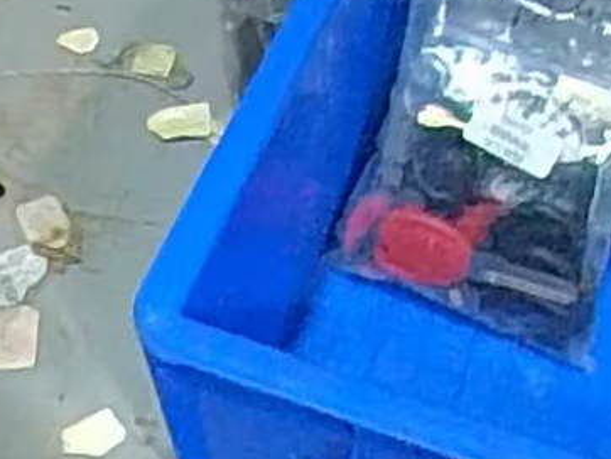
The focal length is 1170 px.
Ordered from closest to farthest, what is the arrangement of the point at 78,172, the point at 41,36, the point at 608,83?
the point at 608,83 < the point at 78,172 < the point at 41,36

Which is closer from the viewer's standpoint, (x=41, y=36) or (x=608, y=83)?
(x=608, y=83)

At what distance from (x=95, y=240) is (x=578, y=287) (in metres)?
0.202

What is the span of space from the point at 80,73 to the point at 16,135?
46mm

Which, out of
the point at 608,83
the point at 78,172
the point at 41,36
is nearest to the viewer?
the point at 608,83

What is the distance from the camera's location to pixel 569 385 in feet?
1.505

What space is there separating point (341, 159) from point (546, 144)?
7.8 cm

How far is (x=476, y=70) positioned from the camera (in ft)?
1.459

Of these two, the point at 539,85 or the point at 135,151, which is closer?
the point at 539,85

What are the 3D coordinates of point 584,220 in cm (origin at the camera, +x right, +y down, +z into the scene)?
(10.4, -0.4, 44.0)

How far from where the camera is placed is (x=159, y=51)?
554 millimetres

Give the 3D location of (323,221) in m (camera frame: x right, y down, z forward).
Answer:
(0.007, -0.003, 0.455)

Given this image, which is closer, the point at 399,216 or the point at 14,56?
the point at 399,216

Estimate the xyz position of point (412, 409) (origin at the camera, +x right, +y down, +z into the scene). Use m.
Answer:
(0.041, 0.068, 0.451)

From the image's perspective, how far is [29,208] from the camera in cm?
51.3

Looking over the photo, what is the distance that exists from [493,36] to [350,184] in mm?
82

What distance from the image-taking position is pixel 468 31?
0.448 meters

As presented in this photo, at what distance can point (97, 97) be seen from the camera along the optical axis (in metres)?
0.550

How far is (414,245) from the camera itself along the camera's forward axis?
46.0cm

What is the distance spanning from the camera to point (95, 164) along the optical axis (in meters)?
0.524

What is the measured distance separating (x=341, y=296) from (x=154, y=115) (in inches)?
5.24

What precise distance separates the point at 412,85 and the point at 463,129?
1.06 inches

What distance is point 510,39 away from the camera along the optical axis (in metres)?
0.447
